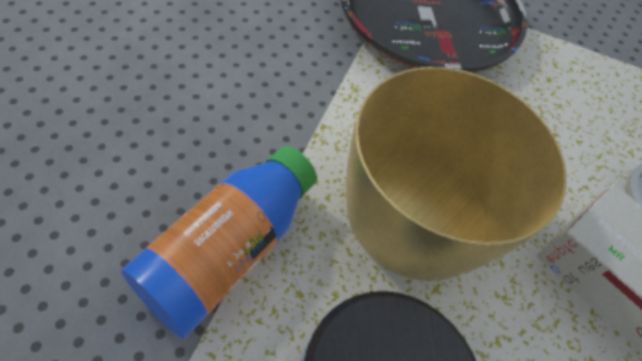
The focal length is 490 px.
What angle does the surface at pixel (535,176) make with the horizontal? About 85°
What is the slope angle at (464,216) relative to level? About 0°
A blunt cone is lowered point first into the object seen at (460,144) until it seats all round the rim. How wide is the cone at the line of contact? About 0.107 metres
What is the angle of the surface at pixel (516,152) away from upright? About 6°
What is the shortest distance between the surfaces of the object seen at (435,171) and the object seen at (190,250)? About 0.017 metres
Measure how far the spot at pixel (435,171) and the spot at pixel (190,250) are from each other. About 0.174 metres
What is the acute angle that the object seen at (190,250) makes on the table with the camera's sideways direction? About 51°
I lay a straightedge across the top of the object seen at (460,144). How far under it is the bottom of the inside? About 0.071 metres
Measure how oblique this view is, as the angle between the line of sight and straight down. About 32°
